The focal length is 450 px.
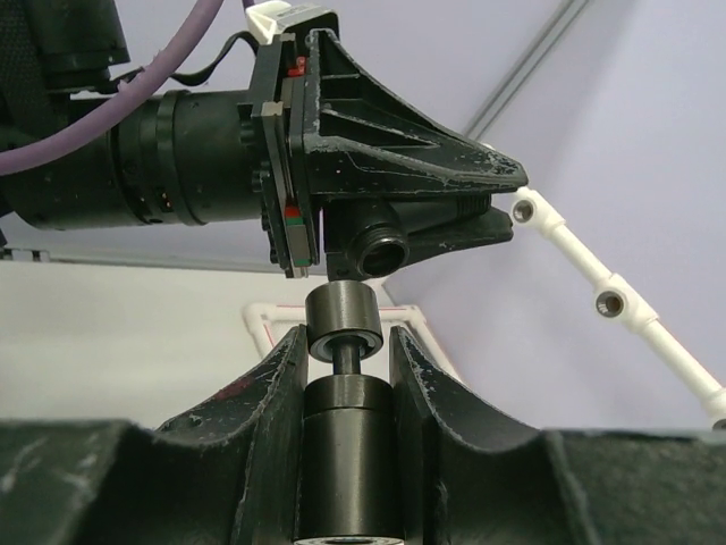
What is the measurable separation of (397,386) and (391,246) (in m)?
0.08

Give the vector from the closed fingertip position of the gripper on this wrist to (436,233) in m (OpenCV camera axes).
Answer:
(0.033, -0.037, 0.031)

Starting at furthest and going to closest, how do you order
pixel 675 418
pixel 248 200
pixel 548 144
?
pixel 548 144 → pixel 675 418 → pixel 248 200

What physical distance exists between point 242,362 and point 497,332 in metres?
0.47

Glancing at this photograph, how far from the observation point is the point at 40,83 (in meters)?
0.16

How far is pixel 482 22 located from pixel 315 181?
2.242 ft

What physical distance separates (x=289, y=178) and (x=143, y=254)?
63.3 cm

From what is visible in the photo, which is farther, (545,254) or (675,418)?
(545,254)

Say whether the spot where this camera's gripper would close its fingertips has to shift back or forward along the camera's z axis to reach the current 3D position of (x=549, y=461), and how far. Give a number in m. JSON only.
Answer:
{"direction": "back", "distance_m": 0.115}

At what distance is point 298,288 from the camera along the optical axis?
821 millimetres

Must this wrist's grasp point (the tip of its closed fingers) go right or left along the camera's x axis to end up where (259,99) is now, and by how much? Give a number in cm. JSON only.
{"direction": "left", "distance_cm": 3.2}

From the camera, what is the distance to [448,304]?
35.89 inches

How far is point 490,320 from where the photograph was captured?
845 mm

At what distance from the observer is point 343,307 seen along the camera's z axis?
0.13 metres

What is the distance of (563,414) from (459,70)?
1.988 feet

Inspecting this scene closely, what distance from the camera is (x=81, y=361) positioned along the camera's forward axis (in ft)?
1.66

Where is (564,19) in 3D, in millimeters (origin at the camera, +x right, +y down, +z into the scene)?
(337, -428, 734)

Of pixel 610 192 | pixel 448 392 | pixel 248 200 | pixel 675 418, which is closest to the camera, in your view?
pixel 448 392

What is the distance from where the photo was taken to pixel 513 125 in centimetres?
81.4

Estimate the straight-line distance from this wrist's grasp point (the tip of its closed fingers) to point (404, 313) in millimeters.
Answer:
781

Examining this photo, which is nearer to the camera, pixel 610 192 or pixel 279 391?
pixel 279 391

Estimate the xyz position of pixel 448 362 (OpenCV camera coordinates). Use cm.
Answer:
(17.1, 17.2, 88.6)

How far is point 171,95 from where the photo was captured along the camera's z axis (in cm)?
17.6

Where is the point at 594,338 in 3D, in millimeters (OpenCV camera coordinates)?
(375, 101, 712)

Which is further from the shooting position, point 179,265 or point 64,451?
point 179,265

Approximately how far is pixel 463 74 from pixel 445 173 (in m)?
0.69

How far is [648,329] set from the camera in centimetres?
46.1
